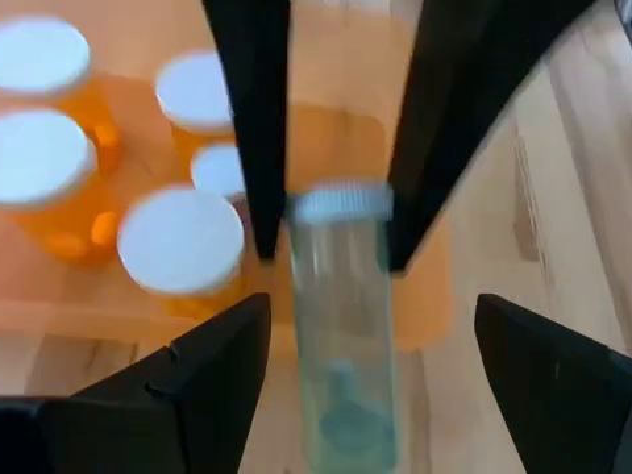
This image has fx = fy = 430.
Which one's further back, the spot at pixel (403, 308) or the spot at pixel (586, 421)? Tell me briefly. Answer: The spot at pixel (403, 308) is the farther one.
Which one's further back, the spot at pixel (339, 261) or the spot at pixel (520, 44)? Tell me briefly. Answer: The spot at pixel (339, 261) is the farther one.
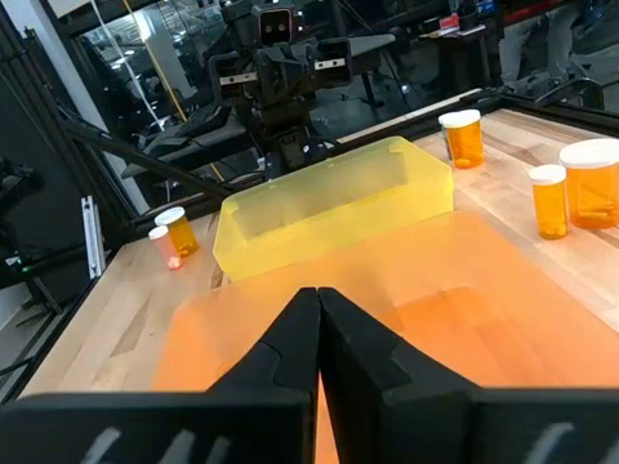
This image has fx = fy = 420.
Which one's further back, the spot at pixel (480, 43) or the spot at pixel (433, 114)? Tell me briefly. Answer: The spot at pixel (480, 43) is the farther one.
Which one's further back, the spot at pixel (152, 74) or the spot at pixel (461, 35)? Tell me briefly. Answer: The spot at pixel (152, 74) is the farther one.
